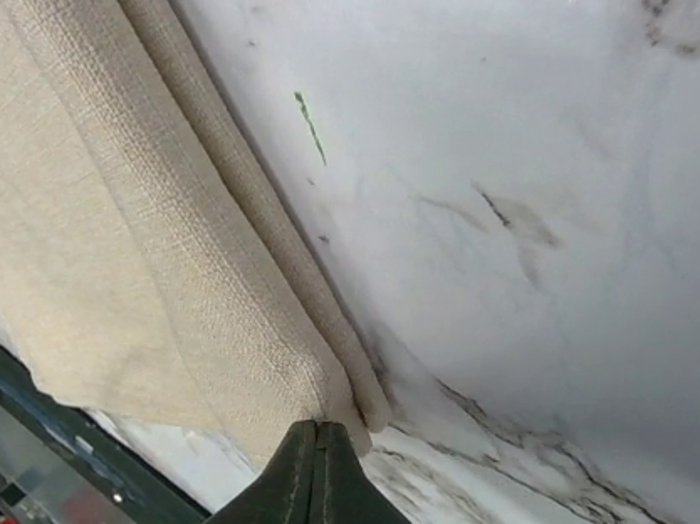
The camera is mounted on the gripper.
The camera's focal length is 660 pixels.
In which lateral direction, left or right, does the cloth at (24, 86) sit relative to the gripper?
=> left
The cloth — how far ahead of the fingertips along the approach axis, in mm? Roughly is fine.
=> 67 millimeters
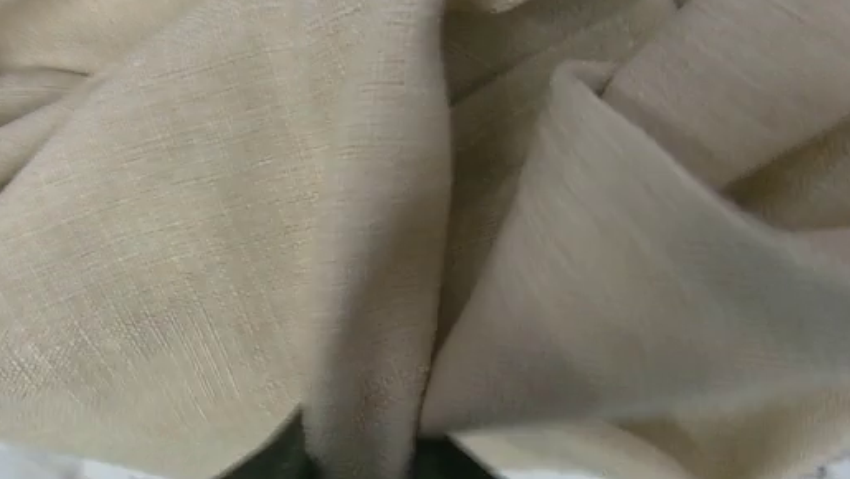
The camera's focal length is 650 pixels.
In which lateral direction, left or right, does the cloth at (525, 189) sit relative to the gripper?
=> right
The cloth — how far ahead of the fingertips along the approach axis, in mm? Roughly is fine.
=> 26 millimeters
